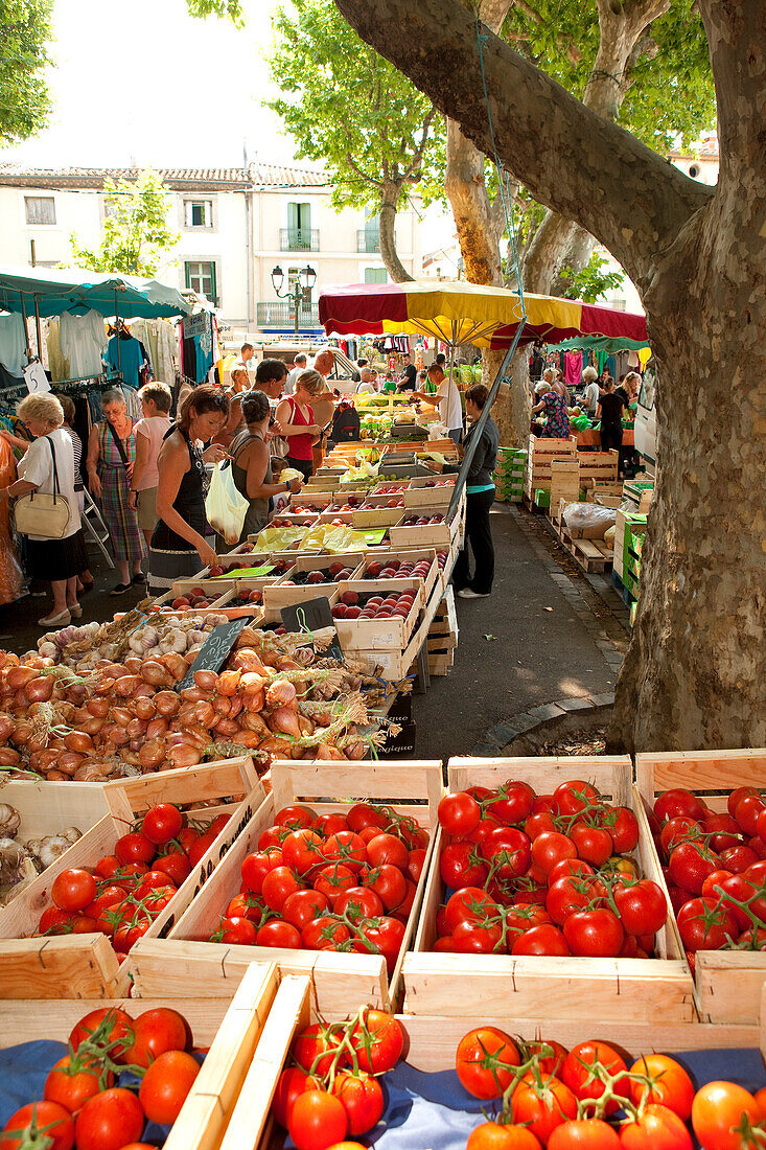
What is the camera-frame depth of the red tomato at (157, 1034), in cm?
163.2
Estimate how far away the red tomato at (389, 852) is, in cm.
221.7
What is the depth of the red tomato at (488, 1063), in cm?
155.4
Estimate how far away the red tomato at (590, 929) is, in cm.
180.5
